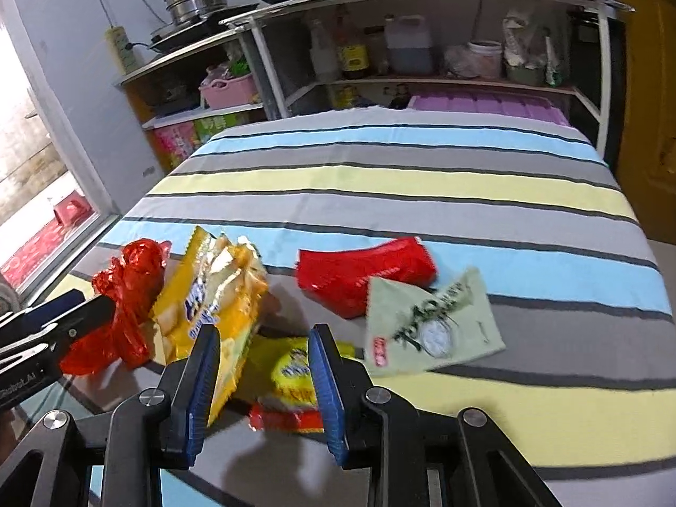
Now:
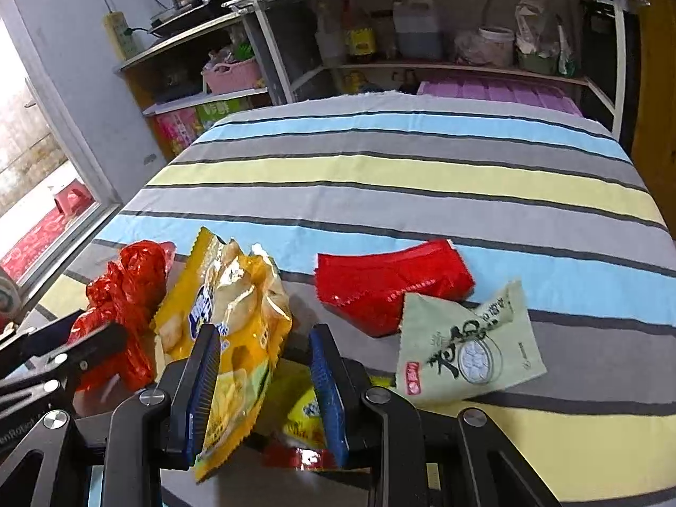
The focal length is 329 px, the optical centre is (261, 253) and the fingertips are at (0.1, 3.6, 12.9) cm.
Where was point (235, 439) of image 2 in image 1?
[221, 402]
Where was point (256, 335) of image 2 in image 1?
[241, 309]
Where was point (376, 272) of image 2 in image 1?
[351, 265]
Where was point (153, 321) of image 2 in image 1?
[151, 311]
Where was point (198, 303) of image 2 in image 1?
[193, 290]
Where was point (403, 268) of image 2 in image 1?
[375, 261]
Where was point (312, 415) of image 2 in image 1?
[288, 374]
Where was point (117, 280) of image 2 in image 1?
[119, 272]
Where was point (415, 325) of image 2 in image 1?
[380, 305]
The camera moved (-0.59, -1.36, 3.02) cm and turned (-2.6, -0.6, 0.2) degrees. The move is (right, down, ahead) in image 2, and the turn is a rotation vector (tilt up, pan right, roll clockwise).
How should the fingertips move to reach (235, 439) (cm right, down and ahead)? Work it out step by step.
Same point in image 1: (221, 402)
Lens distortion: too large to triangulate
Depth ~ 11.8 cm
Right of the camera ~ -1.0 cm
Down from the camera ~ 7.5 cm
Offset = (right, down, depth) - fingertips = (-1.0, 7.5, 11.8) - (0.1, 3.6, 12.9) = (-1.1, 3.9, -1.1) cm
Between the fingers? no
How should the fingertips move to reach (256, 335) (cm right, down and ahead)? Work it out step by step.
Same point in image 1: (241, 309)
Lens distortion: small
Without the rotation = (241, 309) rotated by (2.6, 0.6, -0.2) degrees = (245, 294)
Disparity in y = 294 - 335 = -41 px
Pixels from centre = 294 - 253 = 41 px
Depth = (focal length * move down - pixels from centre * move ahead) / disparity = (329 * (-1.36) - 41 * 3.02) / (-41) = (-447.44 - 123.82) / (-41) = -571.26 / (-41) = 13.9 cm
Right of the camera = (x - centre x) * depth / focal length = (256 - 261) * 13.9 / 329 = -0.2 cm
Down from the camera = (y - centre y) * depth / focal length = (335 - 253) * 13.9 / 329 = 3.5 cm
Offset = (right, down, depth) - fingertips = (-0.2, 3.5, 13.9) - (0.1, 3.6, 12.9) = (-0.3, -0.1, 1.0) cm
Between the fingers? maybe
